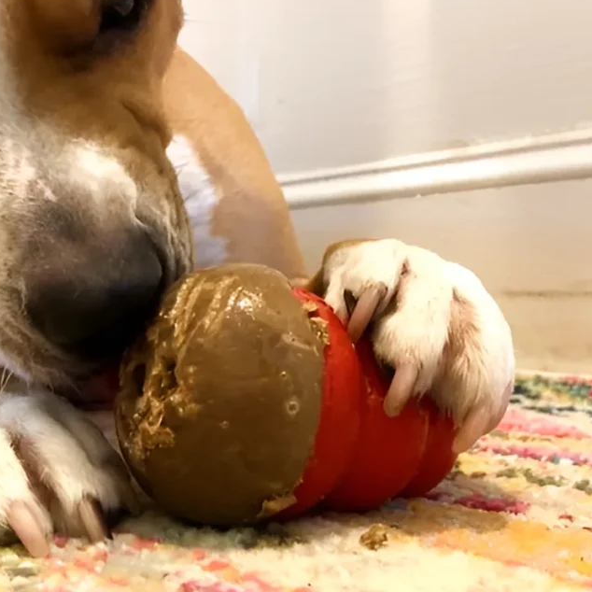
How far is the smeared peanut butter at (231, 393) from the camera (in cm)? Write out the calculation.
Edges: (219, 265), (218, 525)
True span ≈ 6.6 cm
Span in the image = √((219 − 218)² + (525 − 265)²) = 260 px
Focal length ≈ 830 px
Depth = focal length × true span ÷ span in the image = 830 × 6.6 ÷ 260 = 21.1 cm
